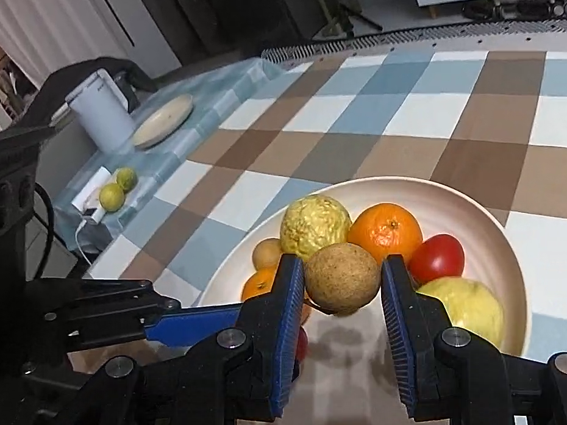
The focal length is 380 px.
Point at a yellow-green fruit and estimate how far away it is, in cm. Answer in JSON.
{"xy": [314, 221], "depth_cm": 21.7}
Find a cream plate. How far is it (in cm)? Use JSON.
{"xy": [165, 119], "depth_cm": 87.4}
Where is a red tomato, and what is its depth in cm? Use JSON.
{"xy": [439, 256], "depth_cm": 18.6}
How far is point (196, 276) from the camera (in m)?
0.292
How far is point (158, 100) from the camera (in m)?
1.147
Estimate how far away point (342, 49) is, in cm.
179.7
